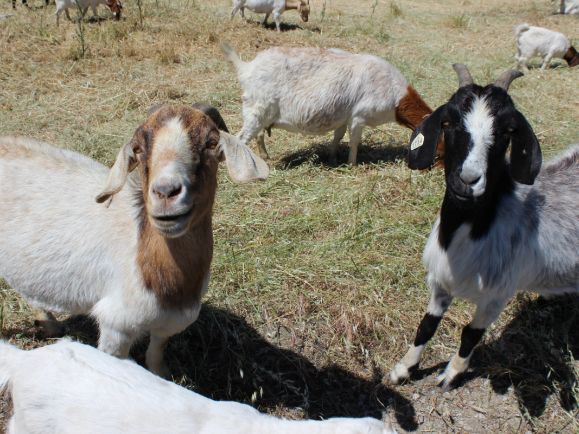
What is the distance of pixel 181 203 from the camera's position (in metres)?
1.92

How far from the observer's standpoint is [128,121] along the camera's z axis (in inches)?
247

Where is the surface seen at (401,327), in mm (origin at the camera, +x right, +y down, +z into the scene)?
(882, 876, 3332)

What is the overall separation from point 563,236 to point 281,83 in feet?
12.7

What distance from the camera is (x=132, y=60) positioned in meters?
8.00

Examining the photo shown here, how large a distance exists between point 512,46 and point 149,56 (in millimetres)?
8791

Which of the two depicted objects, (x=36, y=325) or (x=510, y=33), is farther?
(x=510, y=33)

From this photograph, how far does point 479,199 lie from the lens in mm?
2319

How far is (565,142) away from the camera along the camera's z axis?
5.87m

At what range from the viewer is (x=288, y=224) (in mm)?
4363

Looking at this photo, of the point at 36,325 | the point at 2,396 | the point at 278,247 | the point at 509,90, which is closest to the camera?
the point at 2,396

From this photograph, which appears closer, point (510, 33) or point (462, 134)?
point (462, 134)

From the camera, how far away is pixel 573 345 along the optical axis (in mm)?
3319

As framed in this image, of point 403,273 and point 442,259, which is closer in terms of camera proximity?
point 442,259

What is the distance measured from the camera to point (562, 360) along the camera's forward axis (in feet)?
10.4

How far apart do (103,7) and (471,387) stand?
15.0 metres

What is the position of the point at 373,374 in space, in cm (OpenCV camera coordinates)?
(61, 115, 308)

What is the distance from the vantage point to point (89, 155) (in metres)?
5.32

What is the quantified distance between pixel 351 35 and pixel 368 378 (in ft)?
31.2

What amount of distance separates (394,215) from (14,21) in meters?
10.1

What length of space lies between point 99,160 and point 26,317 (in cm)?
251

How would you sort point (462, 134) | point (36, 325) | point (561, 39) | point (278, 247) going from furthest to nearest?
point (561, 39)
point (278, 247)
point (36, 325)
point (462, 134)

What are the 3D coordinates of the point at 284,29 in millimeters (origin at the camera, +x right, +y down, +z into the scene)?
(-141, -5293, 11898)
